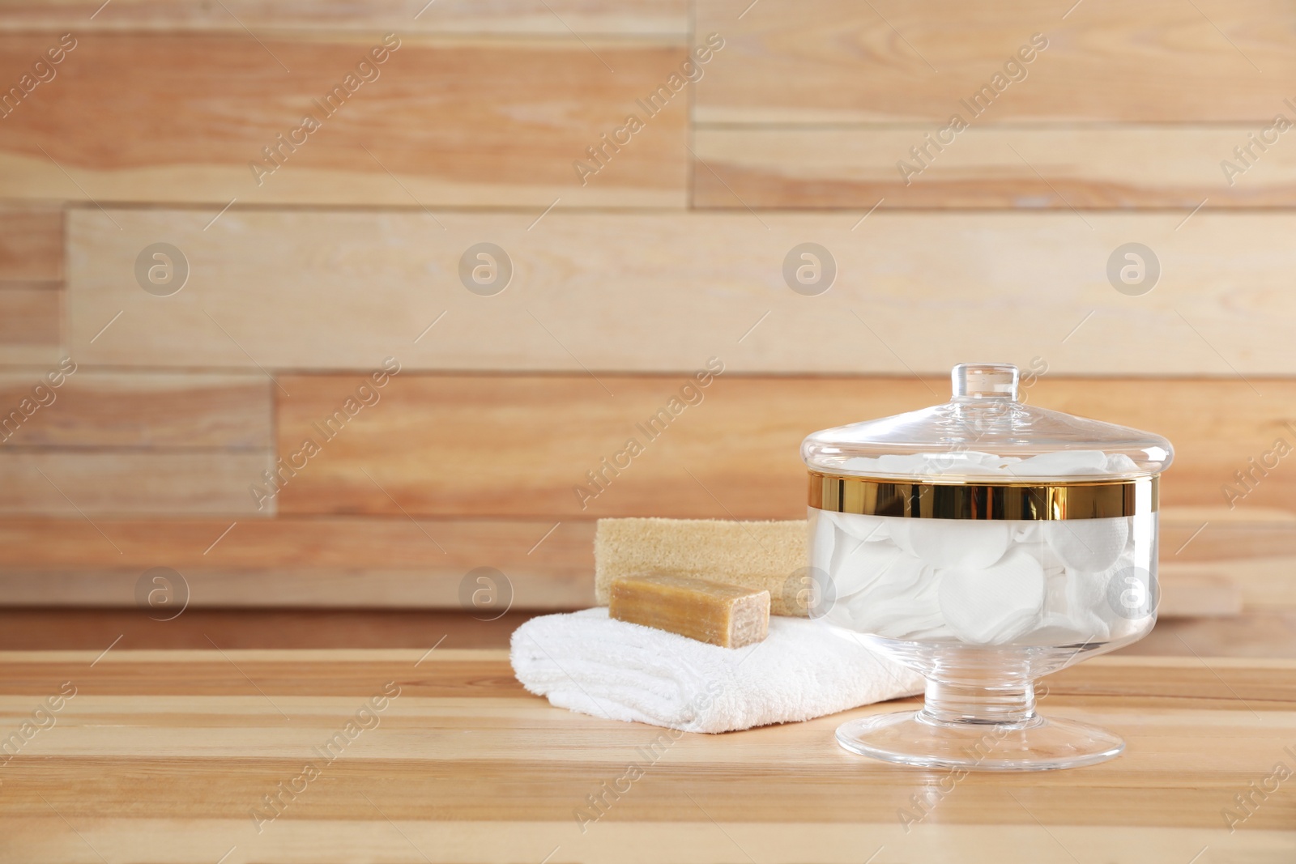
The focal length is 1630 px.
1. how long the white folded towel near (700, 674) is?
19.5 cm
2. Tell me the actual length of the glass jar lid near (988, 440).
15.6 cm
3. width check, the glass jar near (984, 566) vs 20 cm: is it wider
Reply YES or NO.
NO
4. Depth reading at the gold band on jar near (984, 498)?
67.1 cm
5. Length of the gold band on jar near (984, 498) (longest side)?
14.3 cm
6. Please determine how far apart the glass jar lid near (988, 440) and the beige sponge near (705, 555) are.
18.6 cm
